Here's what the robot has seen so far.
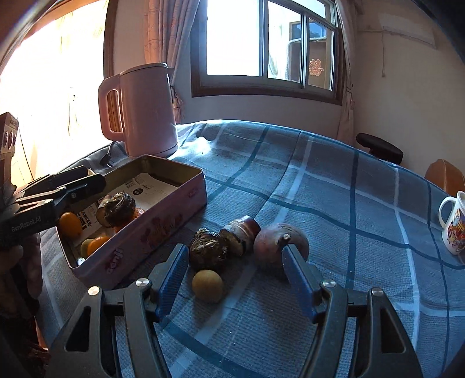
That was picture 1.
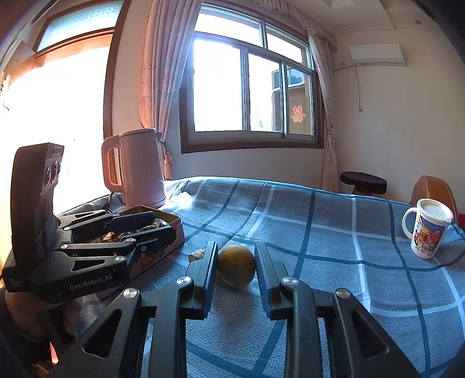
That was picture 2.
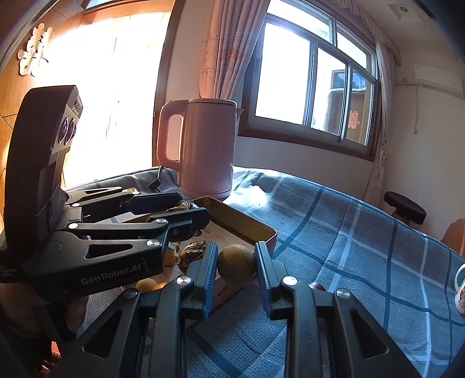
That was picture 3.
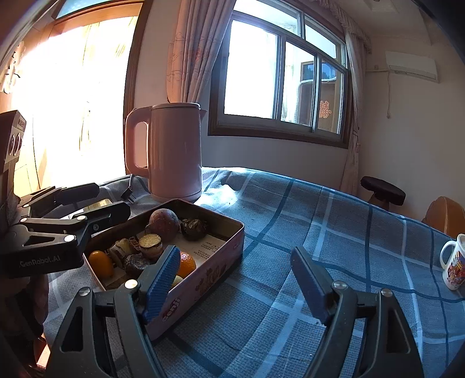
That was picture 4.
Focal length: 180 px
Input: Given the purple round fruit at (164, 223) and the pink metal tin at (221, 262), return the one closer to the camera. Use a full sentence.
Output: Between the purple round fruit at (164, 223) and the pink metal tin at (221, 262), the one that comes first in depth is the pink metal tin.
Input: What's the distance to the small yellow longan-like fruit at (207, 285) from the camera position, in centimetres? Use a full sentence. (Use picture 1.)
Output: The small yellow longan-like fruit at (207, 285) appears at a camera distance of 13cm.
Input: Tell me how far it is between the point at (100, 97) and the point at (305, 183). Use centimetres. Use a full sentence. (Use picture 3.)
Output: The distance of the point at (100, 97) from the point at (305, 183) is about 133cm.
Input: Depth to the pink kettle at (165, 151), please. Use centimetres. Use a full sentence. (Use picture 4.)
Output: The range from the camera to the pink kettle at (165, 151) is 36cm.
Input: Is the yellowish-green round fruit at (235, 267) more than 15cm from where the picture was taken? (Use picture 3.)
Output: No
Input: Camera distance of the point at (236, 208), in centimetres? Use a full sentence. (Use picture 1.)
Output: Seen from the camera, the point at (236, 208) lies at a depth of 24cm.
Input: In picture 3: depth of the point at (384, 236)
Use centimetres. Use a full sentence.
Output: In camera coordinates, the point at (384, 236) has a depth of 27cm.
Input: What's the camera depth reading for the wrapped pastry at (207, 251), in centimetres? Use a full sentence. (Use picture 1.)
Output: The camera sees the wrapped pastry at (207, 251) at a depth of 15cm.
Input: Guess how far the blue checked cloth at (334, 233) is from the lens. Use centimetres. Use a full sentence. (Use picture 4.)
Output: The z-distance from the camera to the blue checked cloth at (334, 233) is 31cm.
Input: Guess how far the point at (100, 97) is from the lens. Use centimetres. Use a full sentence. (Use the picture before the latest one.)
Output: Along the camera's viewing axis, the point at (100, 97) is 80cm out.
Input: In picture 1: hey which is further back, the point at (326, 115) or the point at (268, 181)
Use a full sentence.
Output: Comparing the point at (326, 115) with the point at (268, 181), the object at greater depth is the point at (326, 115).
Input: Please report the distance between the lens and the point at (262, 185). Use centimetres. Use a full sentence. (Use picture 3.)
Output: From where the picture was taken, the point at (262, 185) is about 44cm away.
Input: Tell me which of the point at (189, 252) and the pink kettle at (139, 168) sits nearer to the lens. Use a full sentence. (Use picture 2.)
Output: Of the pink kettle at (139, 168) and the point at (189, 252), the one nearer the lens is the point at (189, 252).
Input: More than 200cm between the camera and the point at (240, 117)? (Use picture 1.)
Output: No
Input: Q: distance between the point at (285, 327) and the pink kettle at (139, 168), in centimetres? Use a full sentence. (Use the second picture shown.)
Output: Measured point to point, the point at (285, 327) and the pink kettle at (139, 168) are 48cm apart.
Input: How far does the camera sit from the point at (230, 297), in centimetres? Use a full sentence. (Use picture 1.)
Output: The range from the camera to the point at (230, 297) is 14cm.
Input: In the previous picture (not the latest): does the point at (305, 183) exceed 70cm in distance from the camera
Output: No
